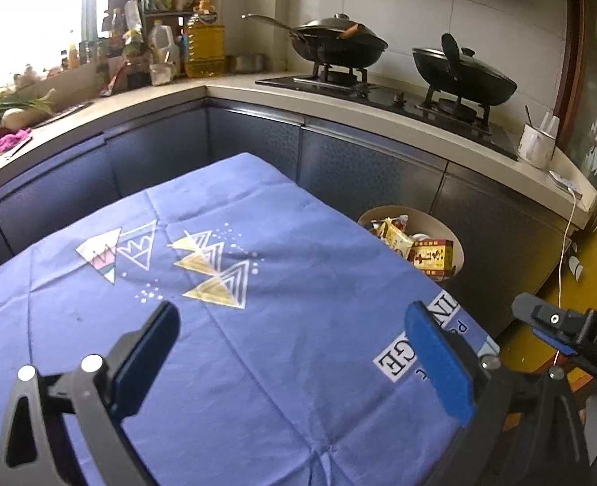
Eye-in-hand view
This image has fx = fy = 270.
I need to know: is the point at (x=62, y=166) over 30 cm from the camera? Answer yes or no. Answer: yes
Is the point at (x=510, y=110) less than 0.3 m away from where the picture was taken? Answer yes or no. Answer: no
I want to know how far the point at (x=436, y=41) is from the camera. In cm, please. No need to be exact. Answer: 71 cm
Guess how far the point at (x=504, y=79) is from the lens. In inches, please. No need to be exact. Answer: 17 in
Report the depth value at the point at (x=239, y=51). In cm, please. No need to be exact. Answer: 102 cm
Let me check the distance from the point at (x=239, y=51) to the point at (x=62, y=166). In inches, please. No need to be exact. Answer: 37 in
